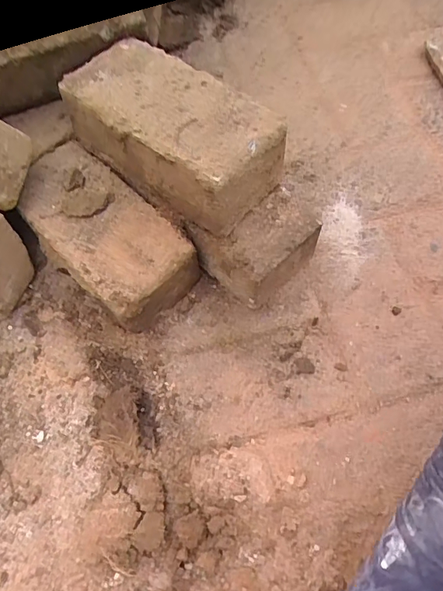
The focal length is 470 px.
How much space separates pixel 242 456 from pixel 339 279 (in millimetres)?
224

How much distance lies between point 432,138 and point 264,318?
348 millimetres

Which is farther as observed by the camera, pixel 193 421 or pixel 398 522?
pixel 193 421

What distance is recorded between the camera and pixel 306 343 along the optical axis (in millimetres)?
510

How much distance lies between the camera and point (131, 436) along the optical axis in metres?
0.444

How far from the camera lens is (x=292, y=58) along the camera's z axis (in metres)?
0.693

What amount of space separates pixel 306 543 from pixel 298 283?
264 mm

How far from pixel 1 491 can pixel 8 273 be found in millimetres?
216

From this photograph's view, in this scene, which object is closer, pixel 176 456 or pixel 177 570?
pixel 177 570

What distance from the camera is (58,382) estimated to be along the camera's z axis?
1.633 ft

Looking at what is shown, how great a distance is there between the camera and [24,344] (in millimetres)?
515

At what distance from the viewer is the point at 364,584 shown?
0.284 meters

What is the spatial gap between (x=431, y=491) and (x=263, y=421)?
205mm

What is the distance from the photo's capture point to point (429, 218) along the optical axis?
22.40 inches

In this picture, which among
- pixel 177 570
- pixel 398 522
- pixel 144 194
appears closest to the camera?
pixel 398 522

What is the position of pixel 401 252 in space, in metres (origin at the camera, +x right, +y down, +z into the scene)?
(0.213, -0.051, 0.552)

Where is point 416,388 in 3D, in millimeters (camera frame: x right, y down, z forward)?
(202, 96, 484)

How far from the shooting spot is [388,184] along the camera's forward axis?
0.594 metres

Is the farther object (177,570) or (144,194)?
(144,194)

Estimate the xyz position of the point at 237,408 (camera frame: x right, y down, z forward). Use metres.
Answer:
(0.016, 0.116, 0.479)

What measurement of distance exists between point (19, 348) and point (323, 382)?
332 millimetres

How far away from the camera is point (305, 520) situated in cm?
43.3

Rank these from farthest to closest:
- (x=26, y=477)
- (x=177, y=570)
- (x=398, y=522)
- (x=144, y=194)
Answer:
1. (x=144, y=194)
2. (x=26, y=477)
3. (x=177, y=570)
4. (x=398, y=522)
